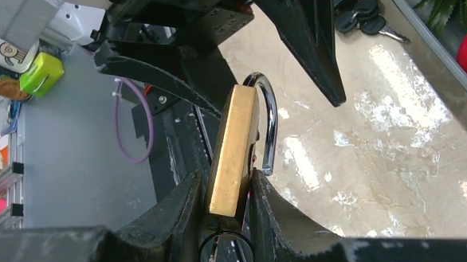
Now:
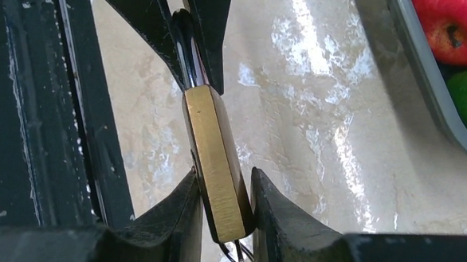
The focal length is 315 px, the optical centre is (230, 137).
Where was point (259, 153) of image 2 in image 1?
[363, 197]
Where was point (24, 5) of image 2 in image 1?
[176, 120]
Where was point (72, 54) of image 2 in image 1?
[209, 147]
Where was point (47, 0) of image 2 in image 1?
[190, 114]
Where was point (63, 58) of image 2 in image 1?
[204, 150]
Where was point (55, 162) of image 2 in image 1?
hidden
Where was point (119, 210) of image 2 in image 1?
hidden
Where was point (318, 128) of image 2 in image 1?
[410, 169]
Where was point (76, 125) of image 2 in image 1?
hidden
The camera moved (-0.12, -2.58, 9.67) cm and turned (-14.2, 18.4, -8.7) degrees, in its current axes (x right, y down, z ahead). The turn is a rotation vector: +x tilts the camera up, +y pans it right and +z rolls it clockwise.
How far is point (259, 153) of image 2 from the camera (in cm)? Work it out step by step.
Match in image 1: (363, 197)
Lens distortion: small
With the camera's turn undone = (363, 197) rotated by (14.2, -18.4, 8.7) degrees = (249, 127)
Shift in y = 127 - 153 = -26 px
Pixels from centre = 127 - 137 = -10 px
Depth = (focal length * move down - pixels from centre * move ahead) / shift = (315 * (-2.58) - (-10) * 9.67) / (-26) = (-812.7 - (-96.7)) / (-26) = -716 / (-26) = 27.5 cm
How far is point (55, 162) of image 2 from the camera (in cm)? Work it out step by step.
Match in image 1: hidden, so can't triangulate
Depth ~ 32.2 cm
